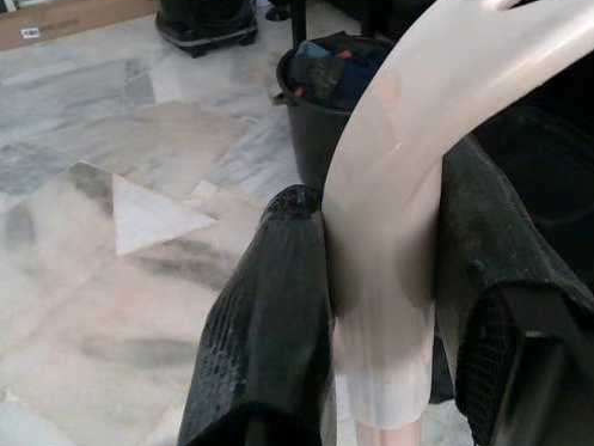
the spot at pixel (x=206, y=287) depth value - 991 millimeters
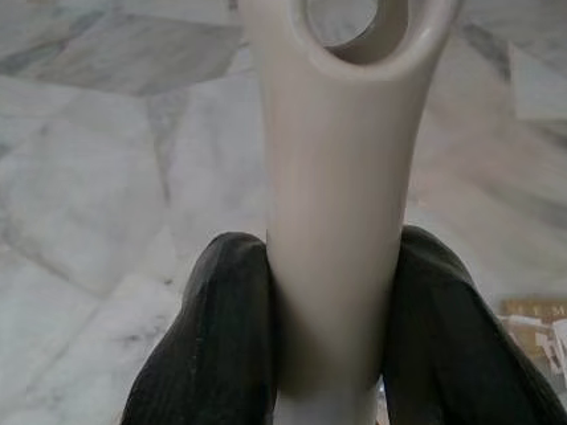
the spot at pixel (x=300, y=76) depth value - 63 millimeters
